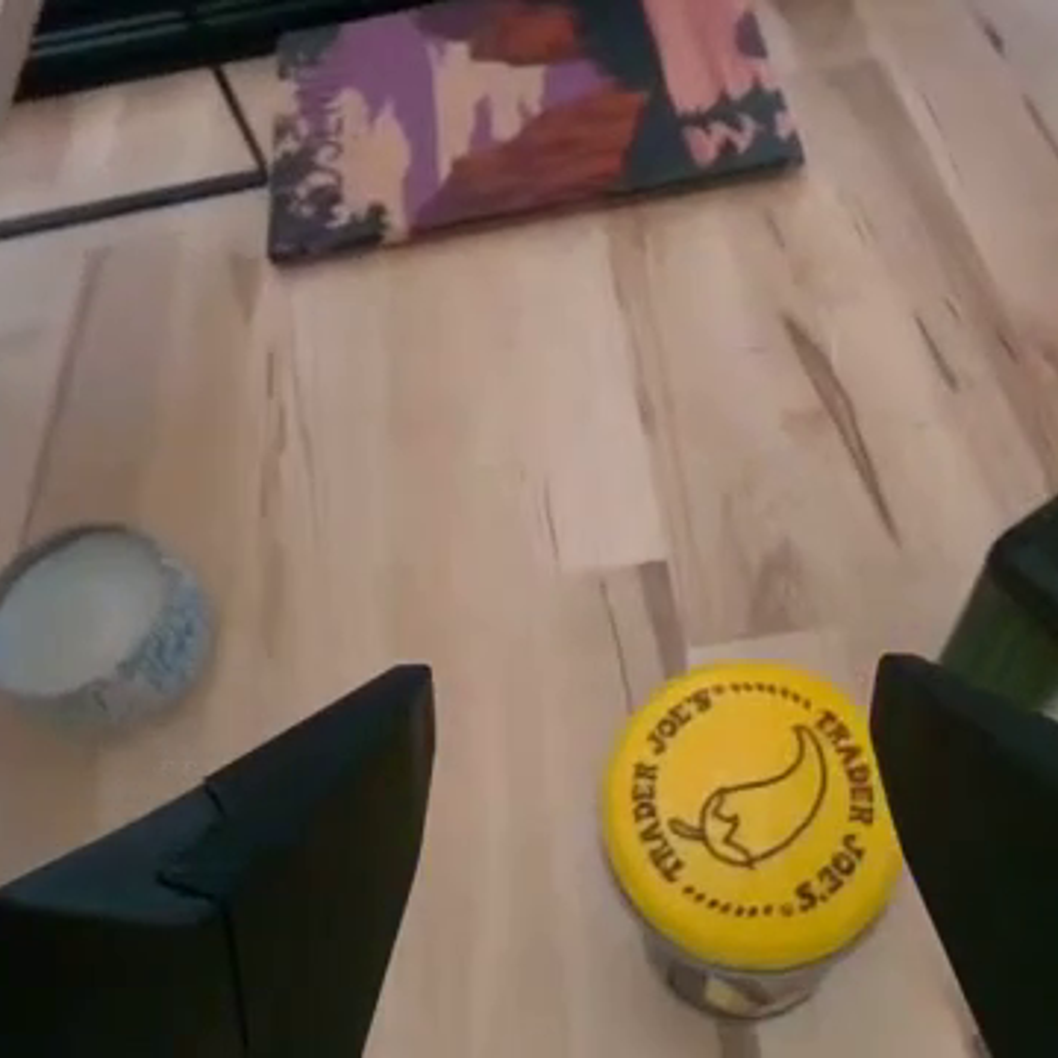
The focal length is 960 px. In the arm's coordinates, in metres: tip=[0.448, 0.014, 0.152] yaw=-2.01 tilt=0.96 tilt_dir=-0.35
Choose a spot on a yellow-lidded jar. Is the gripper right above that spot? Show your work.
Yellow-lidded jar: pixel (753, 847)
Spot straight below the gripper: (683, 827)
Error right in the image ≈ 0.011 m
Error up in the image ≈ -0.004 m
Image right, in the arm's axes = (cos(yaw), sin(yaw)) = (cos(-2.01), sin(-2.01)) = (-0.425, -0.905)
Image up, in the arm's axes = (-sin(yaw), cos(yaw)) = (0.905, -0.425)
Move = error right · image right + error up · image up = 0.011 · (-0.425, -0.905) + (-0.004) · (0.905, -0.425) = (-0.008, -0.008) m
Goal = tip + move = (0.448, 0.014) + (-0.008, -0.008) = (0.440, 0.006) m
Distance to move = √((-0.008)² + (-0.008)²) = 0.011 m
Lined up (within 0.02 m)? 0.011 < 0.02, so yes
